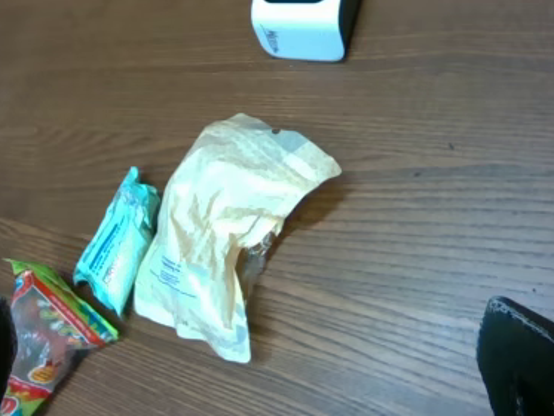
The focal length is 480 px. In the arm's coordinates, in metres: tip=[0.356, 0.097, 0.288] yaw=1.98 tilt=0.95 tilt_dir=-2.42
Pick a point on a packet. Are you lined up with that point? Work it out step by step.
Packet: pixel (253, 165)
Going straight down, the gripper lands at: (410, 364)
Offset right in the image ≈ -0.098 m
Offset up in the image ≈ 0.151 m
Image right, in the arm's axes = (cos(yaw), sin(yaw)) = (cos(1.98), sin(1.98)) = (-0.398, 0.917)
Image up, in the arm's axes = (-sin(yaw), cos(yaw)) = (-0.917, -0.398)
Move = offset right × image right + offset up × image up = -0.098 × (-0.398, 0.917) + 0.151 × (-0.917, -0.398) = (-0.099, -0.150) m
Target = tip + move = (0.356, 0.097) + (-0.099, -0.150) = (0.257, -0.053) m
Distance to move = √((-0.099)² + (-0.150)²) = 0.180 m
Lined up (within 0.02 m)? 0.180 ≥ 0.02, so no
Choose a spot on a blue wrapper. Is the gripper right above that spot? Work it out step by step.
Blue wrapper: pixel (110, 259)
Going straight down, the gripper lands at: (410, 364)
Offset right in the image ≈ -0.254 m
Offset up in the image ≈ 0.091 m
Image right, in the arm's axes = (cos(yaw), sin(yaw)) = (cos(1.98), sin(1.98)) = (-0.398, 0.917)
Image up, in the arm's axes = (-sin(yaw), cos(yaw)) = (-0.917, -0.398)
Move = offset right × image right + offset up × image up = -0.254 × (-0.398, 0.917) + 0.091 × (-0.917, -0.398) = (0.018, -0.269) m
Target = tip + move = (0.356, 0.097) + (0.018, -0.269) = (0.374, -0.172) m
Distance to move = √(0.018² + (-0.269)²) = 0.270 m
Lined up (within 0.02 m)? 0.270 ≥ 0.02, so no
